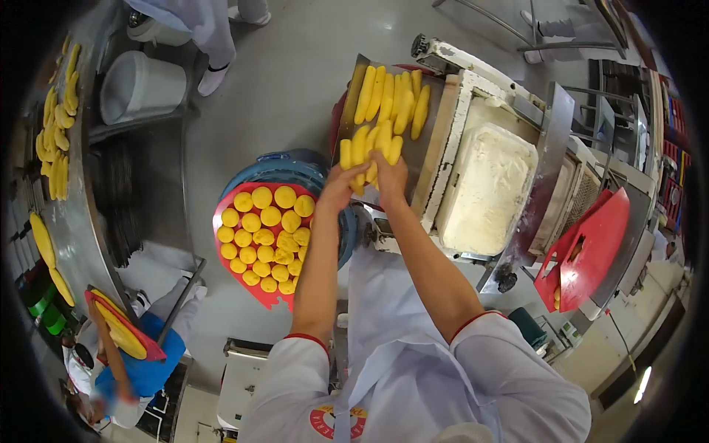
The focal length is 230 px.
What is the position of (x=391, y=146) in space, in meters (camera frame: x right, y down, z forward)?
(0.083, -0.151, 0.466)

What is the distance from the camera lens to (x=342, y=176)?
1.504 ft

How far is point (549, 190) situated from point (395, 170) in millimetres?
391

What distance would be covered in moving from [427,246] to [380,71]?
43.3 centimetres

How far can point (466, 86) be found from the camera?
0.343 m

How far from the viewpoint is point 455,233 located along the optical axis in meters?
0.470

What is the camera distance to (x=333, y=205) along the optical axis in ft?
1.518

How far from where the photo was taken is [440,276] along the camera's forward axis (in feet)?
1.041

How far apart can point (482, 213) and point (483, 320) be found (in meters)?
0.295

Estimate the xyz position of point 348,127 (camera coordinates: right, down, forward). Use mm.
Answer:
(-12, -224, 538)

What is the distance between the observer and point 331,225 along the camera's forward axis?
0.459 m

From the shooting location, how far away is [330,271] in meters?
0.437

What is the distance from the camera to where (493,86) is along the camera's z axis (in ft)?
1.118

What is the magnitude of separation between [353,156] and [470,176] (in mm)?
256

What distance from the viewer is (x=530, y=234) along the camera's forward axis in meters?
0.442

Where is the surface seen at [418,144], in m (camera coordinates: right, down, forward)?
(0.191, -0.211, 0.625)
